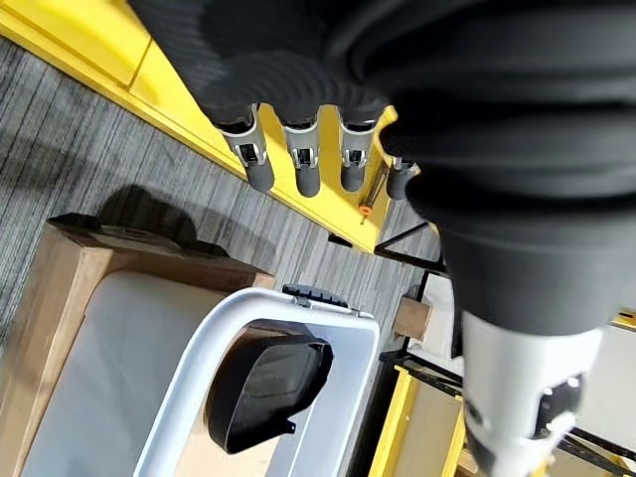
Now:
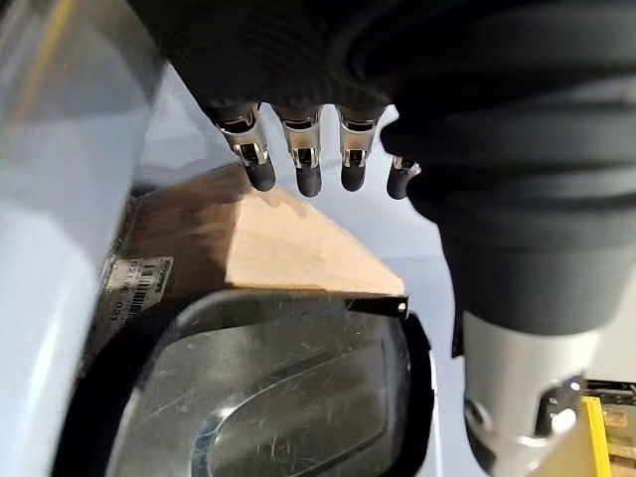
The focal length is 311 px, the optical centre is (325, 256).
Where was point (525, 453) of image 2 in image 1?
on the gripper
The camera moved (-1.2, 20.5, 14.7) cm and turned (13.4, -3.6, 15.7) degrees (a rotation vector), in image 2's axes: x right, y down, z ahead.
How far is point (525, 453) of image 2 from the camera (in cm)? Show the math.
Same point in image 1: it moves with the camera, so can't triangulate
Estimated depth ≈ 6.3 cm
